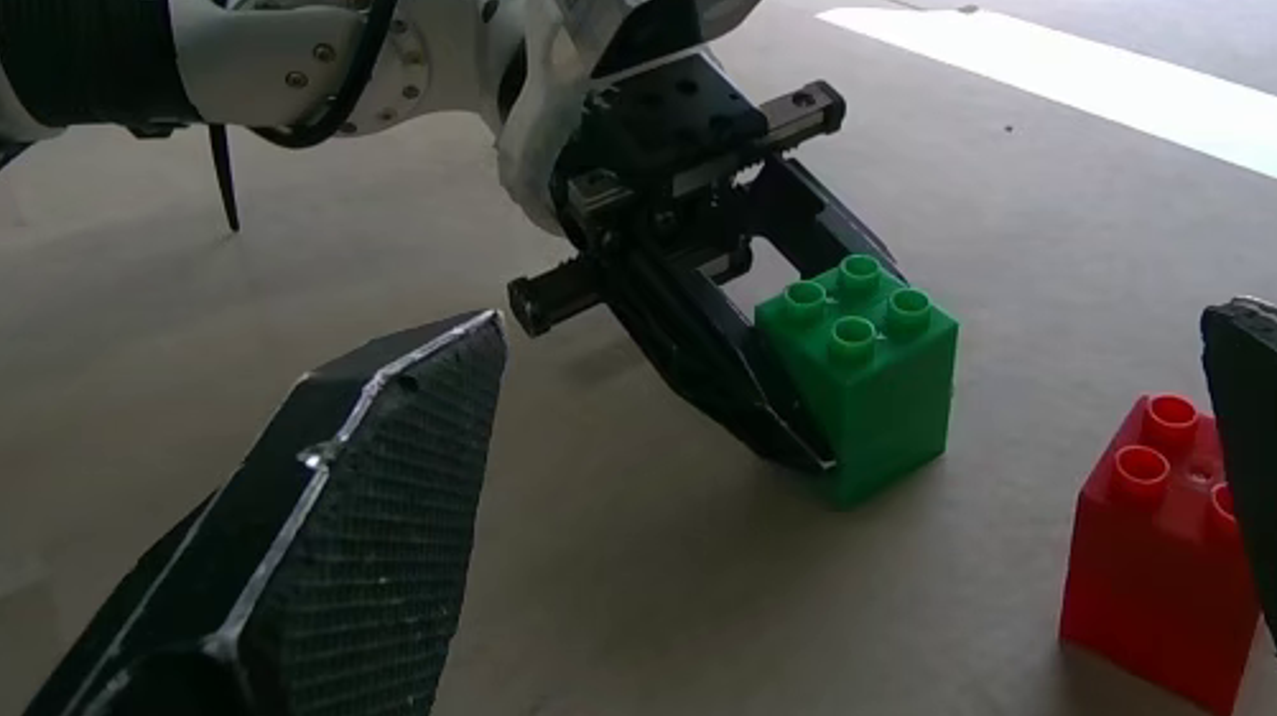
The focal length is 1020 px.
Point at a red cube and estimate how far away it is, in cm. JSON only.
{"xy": [1161, 602], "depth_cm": 16.3}
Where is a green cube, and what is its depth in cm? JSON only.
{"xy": [862, 340], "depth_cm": 20.2}
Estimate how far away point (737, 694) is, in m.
0.177
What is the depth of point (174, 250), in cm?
32.0
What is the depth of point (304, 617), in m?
0.062
